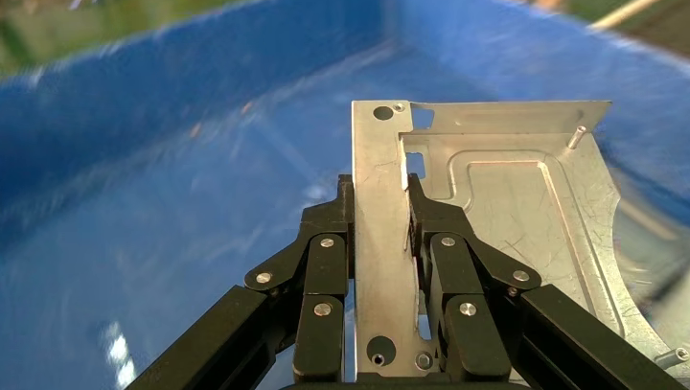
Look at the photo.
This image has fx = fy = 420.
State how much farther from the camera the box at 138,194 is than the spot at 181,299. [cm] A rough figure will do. approximately 6 centimetres
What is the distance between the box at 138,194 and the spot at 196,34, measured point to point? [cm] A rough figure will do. approximately 14 centimetres
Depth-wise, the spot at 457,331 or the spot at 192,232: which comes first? the spot at 457,331
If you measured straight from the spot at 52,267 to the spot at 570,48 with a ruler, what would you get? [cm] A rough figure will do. approximately 41 centimetres
